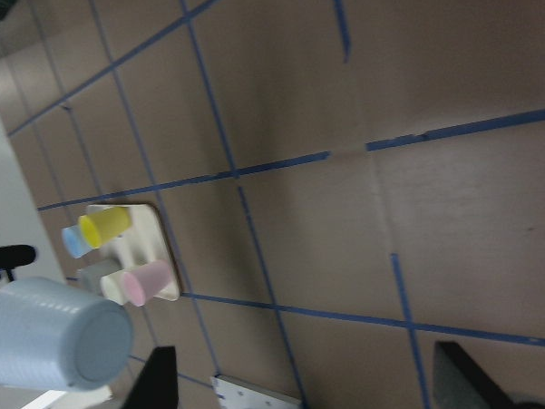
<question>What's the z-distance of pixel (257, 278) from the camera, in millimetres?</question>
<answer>I'd say 724 millimetres.</answer>
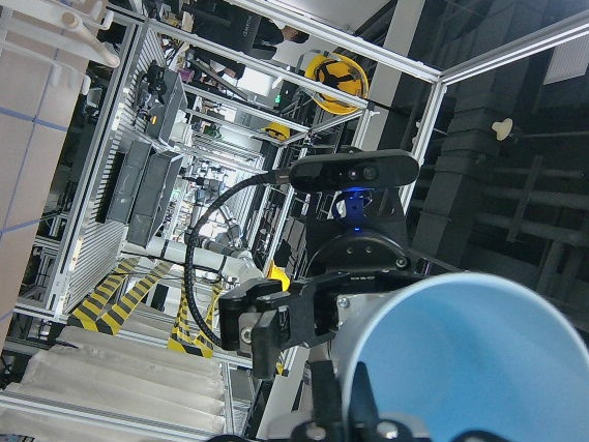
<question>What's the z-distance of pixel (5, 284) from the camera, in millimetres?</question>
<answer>I'd say 1123 millimetres.</answer>
